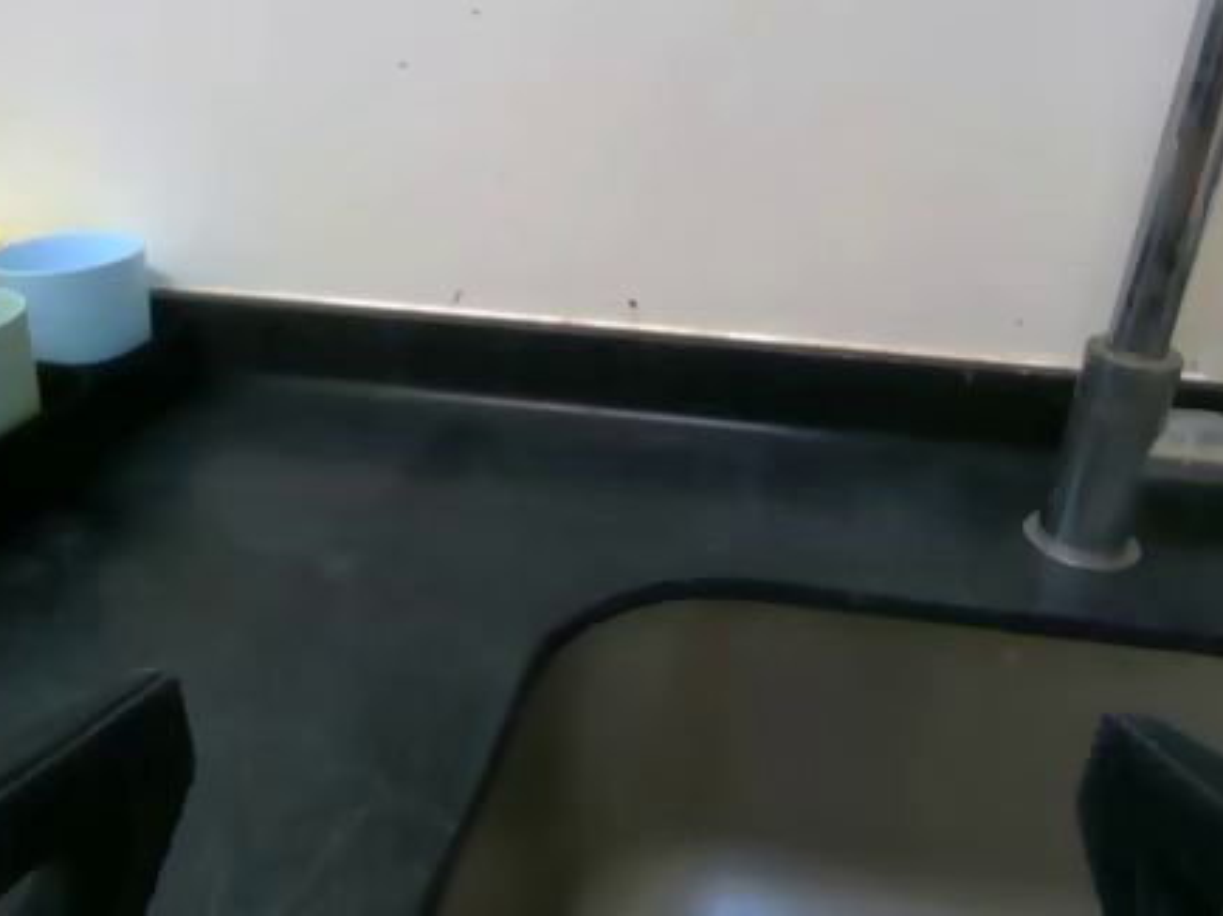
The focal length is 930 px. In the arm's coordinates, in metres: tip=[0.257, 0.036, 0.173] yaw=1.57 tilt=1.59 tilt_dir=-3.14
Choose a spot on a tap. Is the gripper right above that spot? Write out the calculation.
Tap: at (1134, 381)
Going straight down, the gripper lands: below the picture
Offset right in the picture ≈ 0.193 m
Offset up in the picture ≈ 0.268 m
Picture right, in the arm's axes = (cos(yaw), sin(yaw)) = (cos(1.57), sin(1.57)) = (0.001, 1.000)
Picture up, in the arm's axes = (-sin(yaw), cos(yaw)) = (-1.000, 0.001)
Move = offset right * picture right + offset up * picture up = 0.193 * (0.001, 1.000) + 0.268 * (-1.000, 0.001) = (-0.268, 0.193) m
Target = tip + move = (0.257, 0.036) + (-0.268, 0.193) = (-0.011, 0.229) m
Distance to move = sqrt((-0.268)^2 + 0.193^2) = 0.330 m
Lined up (within 0.02 m)? 0.330 >= 0.02, so no
